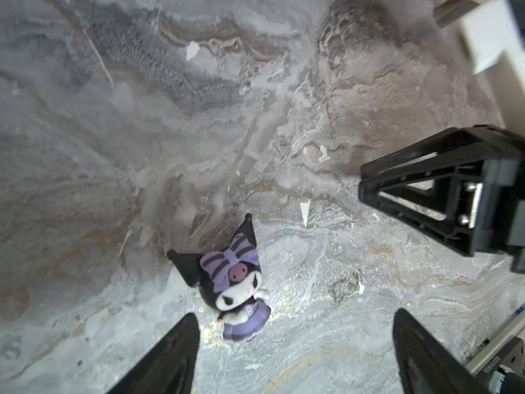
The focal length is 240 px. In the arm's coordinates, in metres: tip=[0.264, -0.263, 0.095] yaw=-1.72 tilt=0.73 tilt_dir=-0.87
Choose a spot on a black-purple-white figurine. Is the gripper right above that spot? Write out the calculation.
Black-purple-white figurine: at (226, 275)
Spot straight below the gripper: (255, 285)
Offset right in the picture ≈ -0.016 m
Offset up in the picture ≈ 0.008 m
Picture right, in the arm's axes = (cos(yaw), sin(yaw)) = (cos(-1.72), sin(-1.72)) = (-0.149, -0.989)
Picture up, in the arm's axes = (-sin(yaw), cos(yaw)) = (0.989, -0.149)
Move = offset right × picture right + offset up × picture up = -0.016 × (-0.149, -0.989) + 0.008 × (0.989, -0.149) = (0.010, 0.015) m
New position = tip + move = (0.264, -0.263) + (0.010, 0.015) = (0.274, -0.248) m
Length of the move = √(0.010² + 0.015²) = 0.018 m
Lined up (within 0.02 m)? 0.018 < 0.02, so yes
